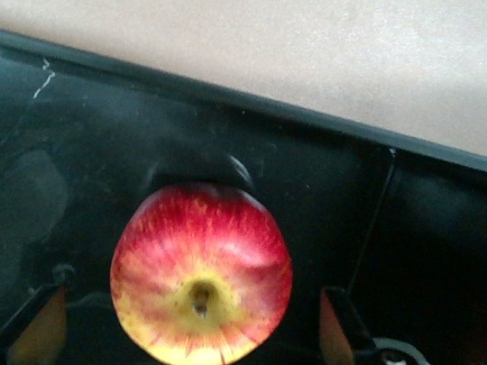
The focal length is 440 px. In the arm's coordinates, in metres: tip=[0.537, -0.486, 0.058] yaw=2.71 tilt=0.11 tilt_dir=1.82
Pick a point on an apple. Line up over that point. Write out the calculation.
Apple: pixel (201, 292)
Where the gripper would land: (192, 309)
Gap right in the picture ~ 0.003 m
Gap up in the picture ~ 0.007 m
Picture right, in the arm's axes = (cos(yaw), sin(yaw)) = (cos(2.71), sin(2.71)) = (-0.908, 0.418)
Picture up, in the arm's axes = (-sin(yaw), cos(yaw)) = (-0.418, -0.908)
Move = gap right * picture right + gap up * picture up = 0.003 * (-0.908, 0.418) + 0.007 * (-0.418, -0.908) = (-0.006, -0.005) m
New position = tip + move = (0.537, -0.486) + (-0.006, -0.005) = (0.531, -0.491) m
Length of the move = sqrt((-0.006)**2 + (-0.005)**2) = 0.008 m
Lined up to begin with (within 0.02 m)? 0.008 < 0.02, so yes
